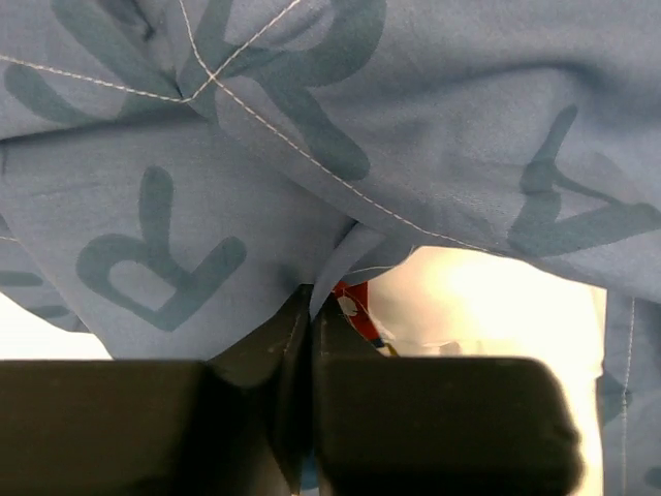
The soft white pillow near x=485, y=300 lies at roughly 14.6 cm from the camera.
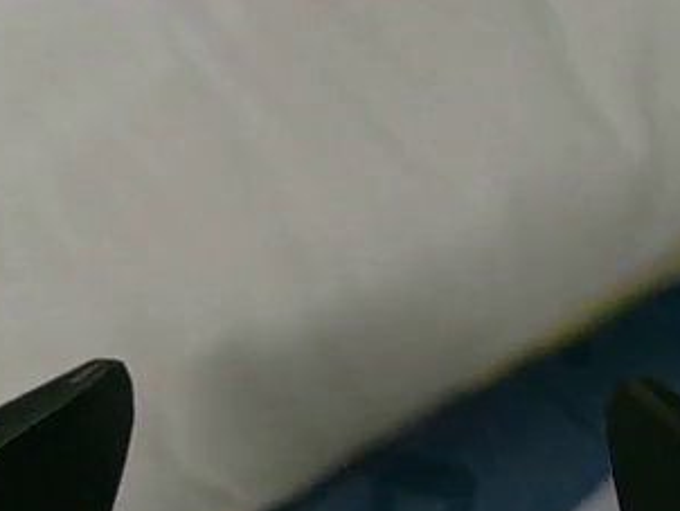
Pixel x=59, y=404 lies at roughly 12.6 cm from the camera.
